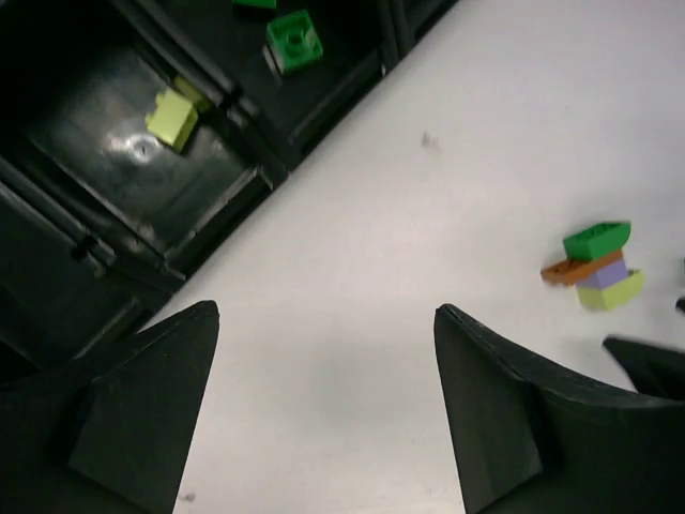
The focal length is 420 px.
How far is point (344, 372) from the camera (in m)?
0.357
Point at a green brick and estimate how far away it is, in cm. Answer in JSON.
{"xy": [600, 240], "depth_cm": 36.3}
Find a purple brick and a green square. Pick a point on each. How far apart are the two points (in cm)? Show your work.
Purple brick: pixel (612, 273), depth ≈ 36.8 cm
Green square: pixel (295, 47), depth ≈ 30.0 cm
Gap across the image ≈ 32.0 cm
Depth gap = 36.8 - 30.0 = 6.8 cm
Total distance = √(gap across the image² + depth gap²) = √(32.0² + 6.8²) = 32.7 cm
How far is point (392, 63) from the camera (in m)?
0.307
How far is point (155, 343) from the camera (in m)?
0.102
